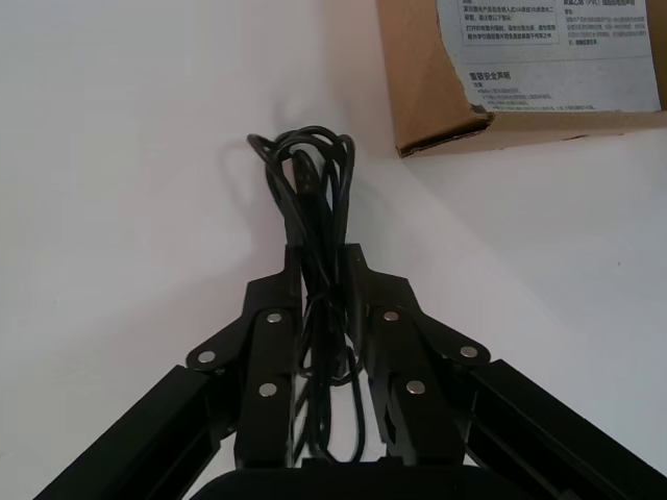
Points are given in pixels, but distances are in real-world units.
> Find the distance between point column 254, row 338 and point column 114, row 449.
The real-world distance between point column 254, row 338 and point column 114, row 449 is approximately 3.8cm.
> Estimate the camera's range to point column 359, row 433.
Relative to the camera, point column 359, row 433 sits at a depth of 19.1cm.
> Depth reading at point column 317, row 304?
Point column 317, row 304 has a depth from the camera of 15.0cm.
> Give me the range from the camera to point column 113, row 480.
The camera is separated from point column 113, row 480 by 6.7cm.
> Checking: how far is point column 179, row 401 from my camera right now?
The distance from the camera to point column 179, row 401 comes out to 8.4cm.
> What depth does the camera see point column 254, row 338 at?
Point column 254, row 338 appears at a camera distance of 10.3cm.
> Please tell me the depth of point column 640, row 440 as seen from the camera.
The depth of point column 640, row 440 is 26.2cm.
